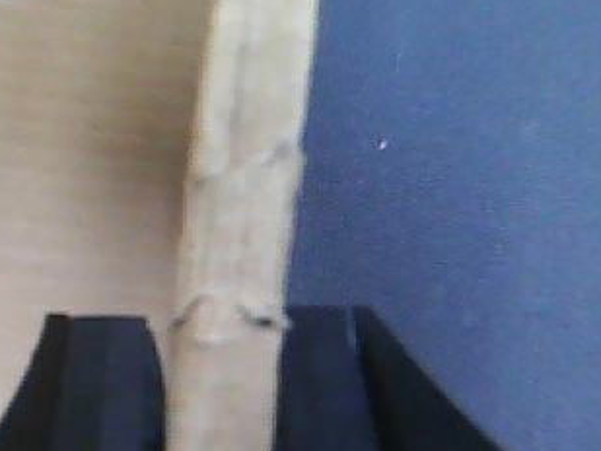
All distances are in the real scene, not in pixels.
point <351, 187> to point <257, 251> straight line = 29.1 centimetres
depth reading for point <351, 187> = 38.4 centimetres
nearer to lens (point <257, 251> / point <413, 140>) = Point <257, 251>
